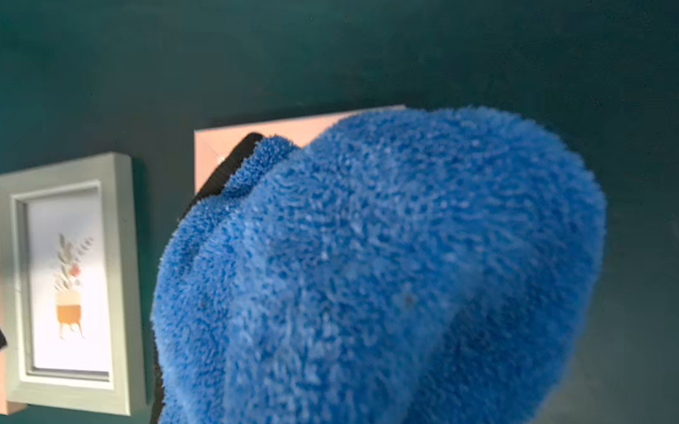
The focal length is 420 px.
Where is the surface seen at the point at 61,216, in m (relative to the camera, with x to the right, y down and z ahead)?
(-0.242, 0.003, 0.330)

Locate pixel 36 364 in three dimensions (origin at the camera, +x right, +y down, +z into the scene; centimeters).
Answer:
(-27.5, 12.9, 32.9)

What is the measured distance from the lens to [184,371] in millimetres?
104

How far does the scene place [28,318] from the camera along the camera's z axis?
13.12 inches

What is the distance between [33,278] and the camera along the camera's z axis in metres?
0.336

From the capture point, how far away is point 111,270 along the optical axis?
305 millimetres

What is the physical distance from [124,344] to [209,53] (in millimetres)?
218

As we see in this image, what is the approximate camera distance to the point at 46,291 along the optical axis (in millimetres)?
331

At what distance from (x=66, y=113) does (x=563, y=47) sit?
14.48 inches

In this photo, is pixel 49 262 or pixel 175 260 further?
pixel 49 262

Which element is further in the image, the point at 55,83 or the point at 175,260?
the point at 55,83

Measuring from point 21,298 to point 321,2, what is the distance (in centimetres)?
34.0

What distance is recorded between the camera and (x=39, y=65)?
1.171 ft

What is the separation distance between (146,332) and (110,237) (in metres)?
0.077

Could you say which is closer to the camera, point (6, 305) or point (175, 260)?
point (175, 260)

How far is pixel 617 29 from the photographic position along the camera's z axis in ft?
0.852

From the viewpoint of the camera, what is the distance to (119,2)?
0.338 metres

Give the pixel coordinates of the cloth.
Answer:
[378,294]
